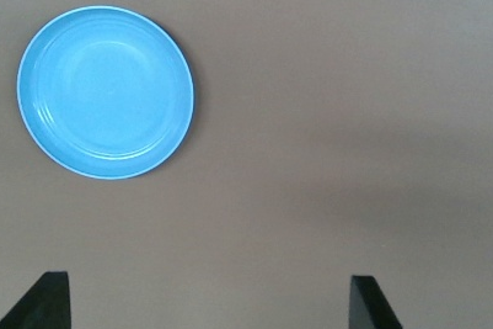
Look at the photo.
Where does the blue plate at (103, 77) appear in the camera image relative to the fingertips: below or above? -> In the camera image, the blue plate at (103, 77) is above the fingertips.
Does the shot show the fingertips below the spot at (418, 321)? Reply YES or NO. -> NO.
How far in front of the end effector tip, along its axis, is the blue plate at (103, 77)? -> The blue plate at (103, 77) is 396 millimetres ahead.
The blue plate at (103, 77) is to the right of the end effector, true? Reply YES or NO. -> NO
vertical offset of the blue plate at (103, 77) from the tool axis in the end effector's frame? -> The gripper should go 53 millimetres up.
